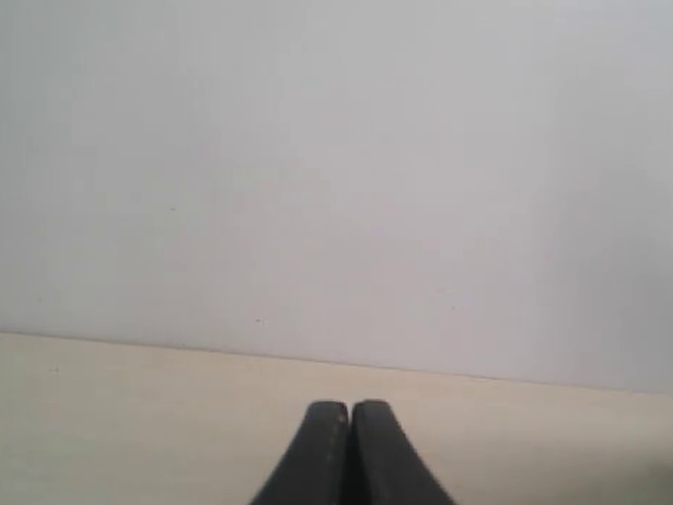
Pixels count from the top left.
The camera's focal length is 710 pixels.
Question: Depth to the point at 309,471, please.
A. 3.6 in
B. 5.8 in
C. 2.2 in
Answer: A

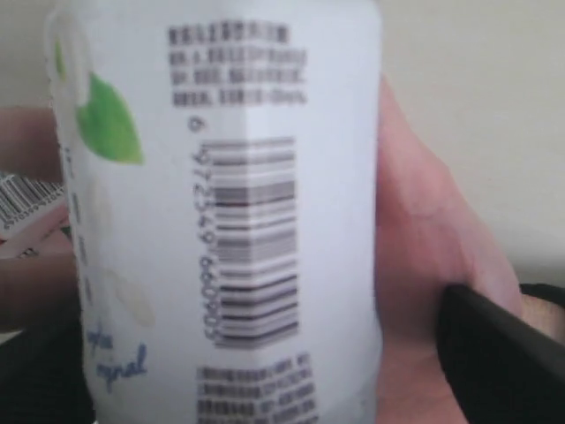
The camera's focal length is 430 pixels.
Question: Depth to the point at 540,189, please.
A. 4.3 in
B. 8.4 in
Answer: B

